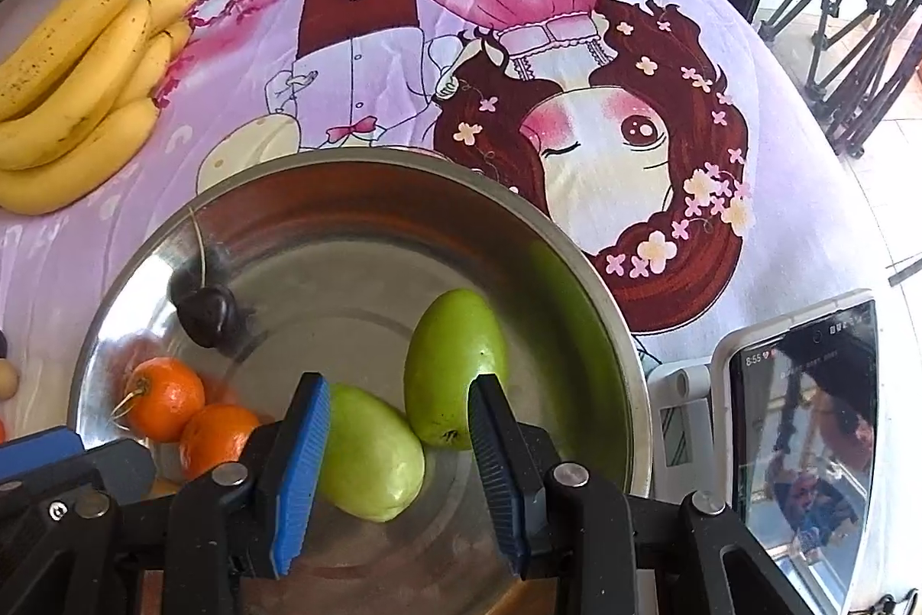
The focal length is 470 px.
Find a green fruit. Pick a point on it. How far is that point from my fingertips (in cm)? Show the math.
Where the fingertips would meet: pixel (397, 391), depth ≈ 12.9 cm
Green fruit: pixel (459, 345), depth ≈ 15.3 cm
Ahead = object depth - fingertip depth = 15.3 - 12.9 = 2.4 cm
Right of the fingertips ≈ 2.1 cm
Down from the fingertips ≈ -0.9 cm
Distance = sqrt(ahead^2 + right^2 + down^2) = sqrt(2.4^2 + 2.1^2 + (-0.9)^2) = 3.3 cm
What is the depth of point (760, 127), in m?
0.18
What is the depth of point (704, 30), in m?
0.22
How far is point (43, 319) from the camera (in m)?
0.24
